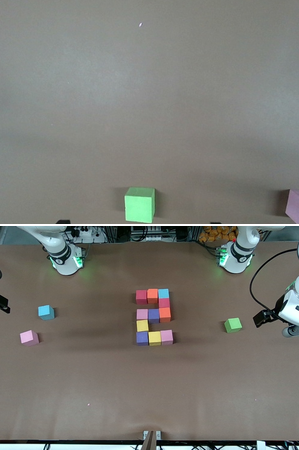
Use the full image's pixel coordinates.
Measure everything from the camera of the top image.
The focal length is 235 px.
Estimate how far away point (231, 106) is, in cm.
51.6
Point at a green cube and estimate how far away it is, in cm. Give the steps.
Position in the image: (139, 205)
Opposite edges: (140, 187), (140, 222)
Size in the image = 222 - 187 = 35 px
Physical size ≈ 8.0 cm
Depth = focal length * physical size / size in the image = 235 * 8.0 / 35 = 53.7 cm
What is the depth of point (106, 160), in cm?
56.1
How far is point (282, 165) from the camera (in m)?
0.53
